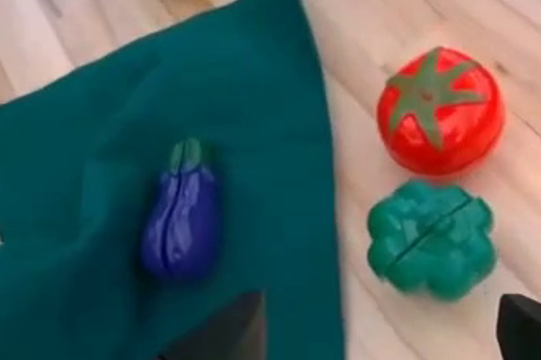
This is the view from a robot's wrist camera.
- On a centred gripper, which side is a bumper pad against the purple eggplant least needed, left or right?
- right
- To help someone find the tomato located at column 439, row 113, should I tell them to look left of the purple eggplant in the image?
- no
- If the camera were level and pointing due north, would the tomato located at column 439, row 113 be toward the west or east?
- east
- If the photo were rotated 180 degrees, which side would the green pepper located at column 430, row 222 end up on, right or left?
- left
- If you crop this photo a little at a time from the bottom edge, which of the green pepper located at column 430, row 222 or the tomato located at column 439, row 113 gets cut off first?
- the green pepper
